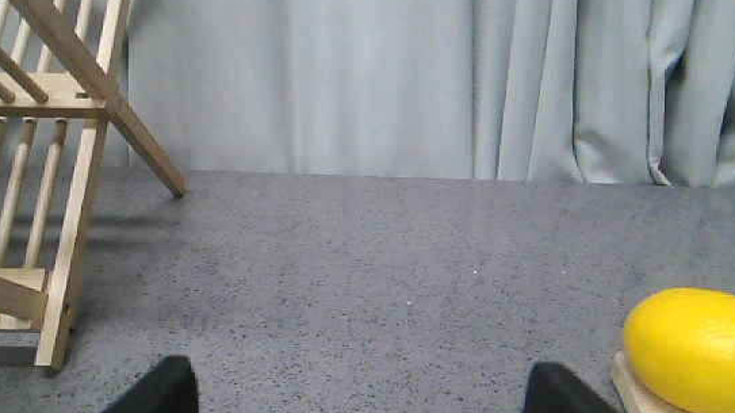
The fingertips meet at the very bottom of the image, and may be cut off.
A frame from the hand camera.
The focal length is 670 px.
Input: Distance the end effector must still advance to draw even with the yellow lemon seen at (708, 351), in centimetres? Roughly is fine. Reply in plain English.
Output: Looking down the gripper's axis, the fingertips are behind the yellow lemon seen at (708, 351) by 19cm.
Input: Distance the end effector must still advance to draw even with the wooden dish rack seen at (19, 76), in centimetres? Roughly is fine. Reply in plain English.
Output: Looking down the gripper's axis, the fingertips are behind the wooden dish rack seen at (19, 76) by 34cm.
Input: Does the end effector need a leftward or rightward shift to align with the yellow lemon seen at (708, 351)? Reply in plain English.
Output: Relative to the gripper, the yellow lemon seen at (708, 351) is on the right.
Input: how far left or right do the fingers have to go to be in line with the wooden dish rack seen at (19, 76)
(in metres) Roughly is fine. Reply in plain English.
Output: The horizontal offset in the image from the tool tip to the wooden dish rack seen at (19, 76) is 0.22m to the left.
